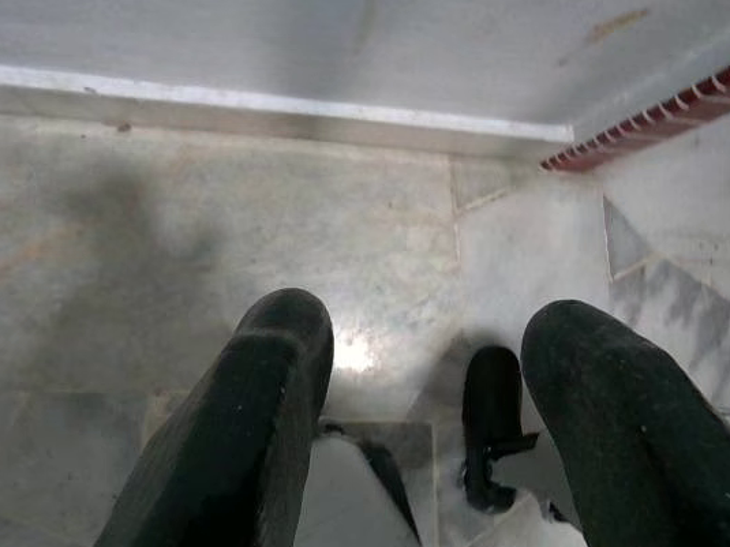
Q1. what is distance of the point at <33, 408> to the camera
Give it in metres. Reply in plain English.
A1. Measured from the camera, the point at <33, 408> is 0.595 m away.

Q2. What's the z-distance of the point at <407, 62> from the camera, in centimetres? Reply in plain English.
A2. The estimated depth of the point at <407, 62> from the camera is 46.5 cm.

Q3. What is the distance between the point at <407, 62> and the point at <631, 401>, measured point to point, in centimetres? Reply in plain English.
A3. The point at <631, 401> lies at a distance from the point at <407, 62> of about 44.3 cm.

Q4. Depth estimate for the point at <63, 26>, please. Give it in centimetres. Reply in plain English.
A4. Looking through the camera, the point at <63, 26> is about 43.6 cm away.

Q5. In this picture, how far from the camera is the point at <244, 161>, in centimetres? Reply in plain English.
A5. The camera sees the point at <244, 161> at a depth of 64.0 cm.

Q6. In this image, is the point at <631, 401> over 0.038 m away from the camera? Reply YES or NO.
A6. YES

